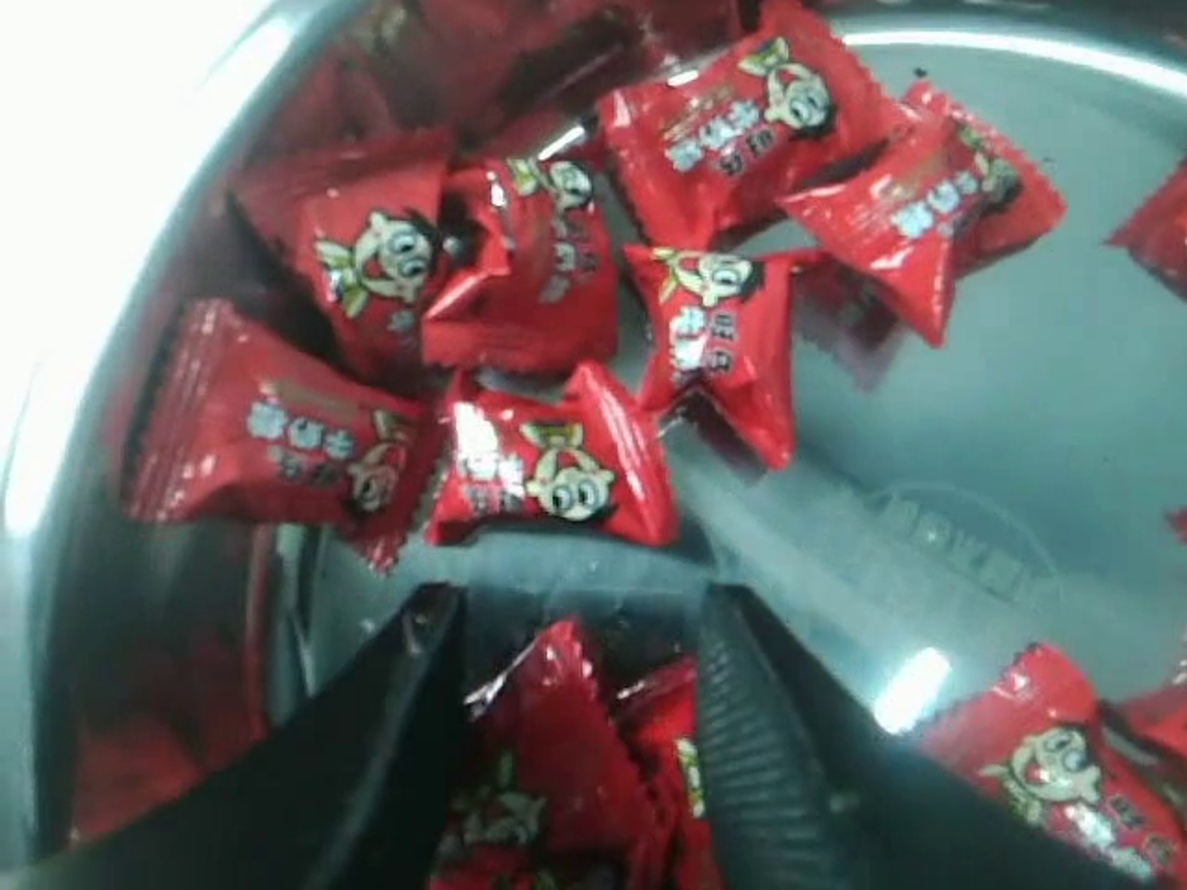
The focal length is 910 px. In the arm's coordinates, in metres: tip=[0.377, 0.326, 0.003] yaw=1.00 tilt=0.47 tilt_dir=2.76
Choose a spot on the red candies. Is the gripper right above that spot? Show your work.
Red candies: pixel (557, 742)
Going straight down, the gripper lands at: (587, 650)
Error right in the picture ≈ -0.004 m
Error up in the picture ≈ -0.011 m
Picture right, in the arm's axes = (cos(yaw), sin(yaw)) = (cos(1.00), sin(1.00)) = (0.540, 0.841)
Picture up, in the arm's axes = (-sin(yaw), cos(yaw)) = (-0.841, 0.540)
Move = error right · picture right + error up · picture up = -0.004 · (0.540, 0.841) + (-0.011) · (-0.841, 0.540) = (0.007, -0.009) m
Target = tip + move = (0.377, 0.326) + (0.007, -0.009) = (0.384, 0.317) m
Distance to move = √(0.007² + (-0.009)²) = 0.011 m
Lined up (within 0.02 m)? 0.011 < 0.02, so yes
